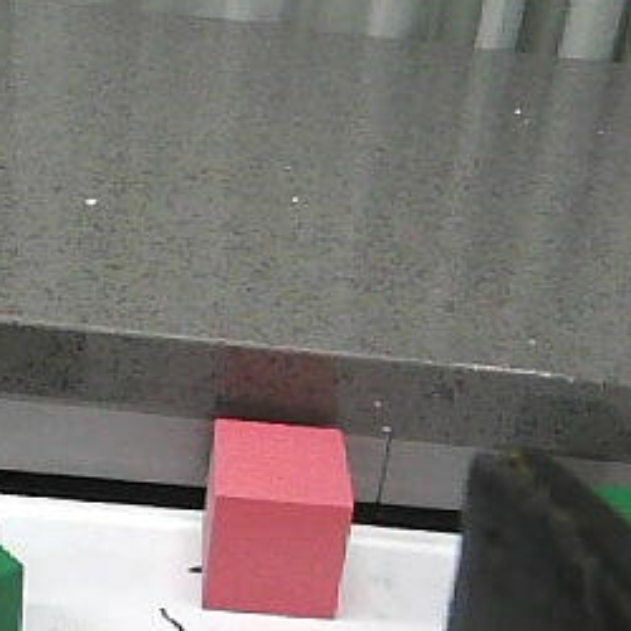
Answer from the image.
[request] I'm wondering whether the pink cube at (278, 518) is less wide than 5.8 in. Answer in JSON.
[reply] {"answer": true}
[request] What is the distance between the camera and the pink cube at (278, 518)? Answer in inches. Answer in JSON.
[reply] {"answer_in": 20.6}
